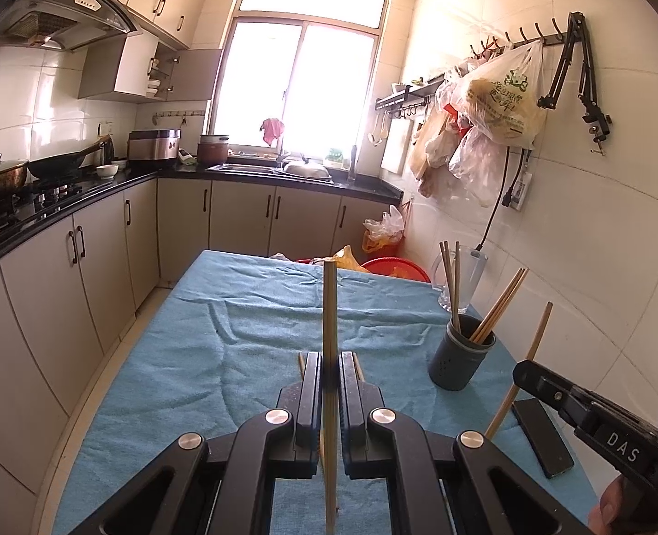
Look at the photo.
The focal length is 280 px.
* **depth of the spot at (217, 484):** 0.059 m
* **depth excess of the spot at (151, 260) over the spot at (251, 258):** 0.812 m
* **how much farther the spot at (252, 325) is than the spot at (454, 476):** 0.390 m
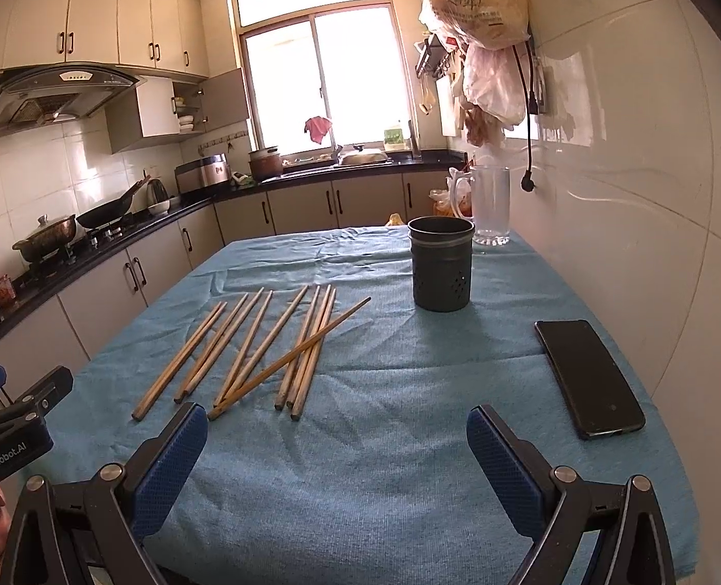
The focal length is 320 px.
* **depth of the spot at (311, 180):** 1.575 m
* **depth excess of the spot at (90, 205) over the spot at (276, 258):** 0.603 m
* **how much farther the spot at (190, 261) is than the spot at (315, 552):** 1.308 m
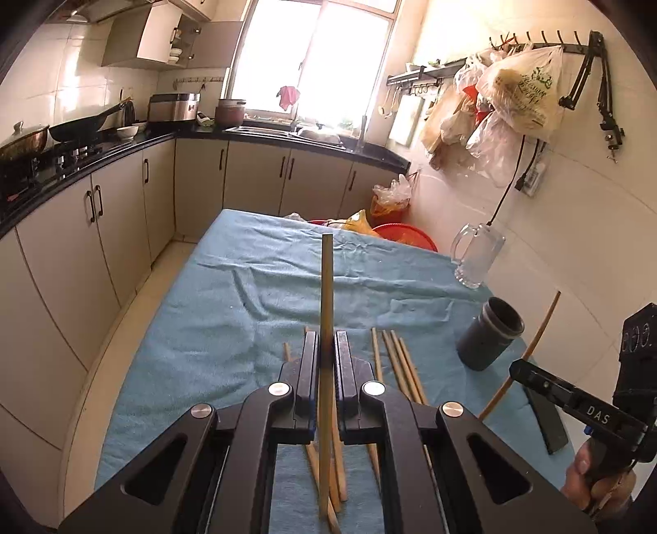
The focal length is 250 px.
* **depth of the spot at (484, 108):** 0.592 m
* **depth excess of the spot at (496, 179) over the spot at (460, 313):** 0.167 m
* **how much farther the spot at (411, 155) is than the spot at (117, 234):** 0.516 m
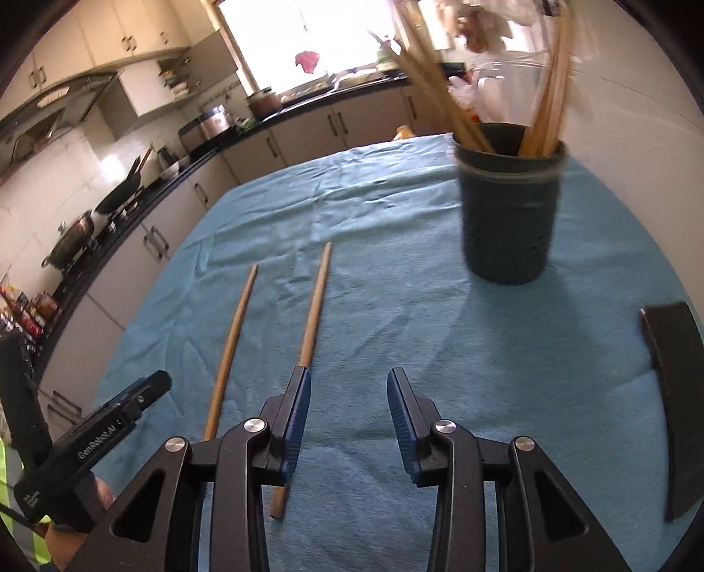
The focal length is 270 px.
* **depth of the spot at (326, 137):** 1.231 m
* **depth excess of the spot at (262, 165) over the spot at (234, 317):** 1.144 m
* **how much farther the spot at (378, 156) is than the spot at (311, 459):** 0.263 m
